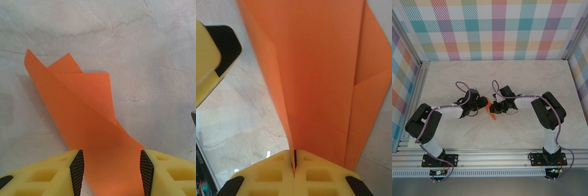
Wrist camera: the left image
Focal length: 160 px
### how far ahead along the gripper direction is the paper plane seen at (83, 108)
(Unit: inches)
1.7 in

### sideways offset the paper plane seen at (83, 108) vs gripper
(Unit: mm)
Left 22 mm

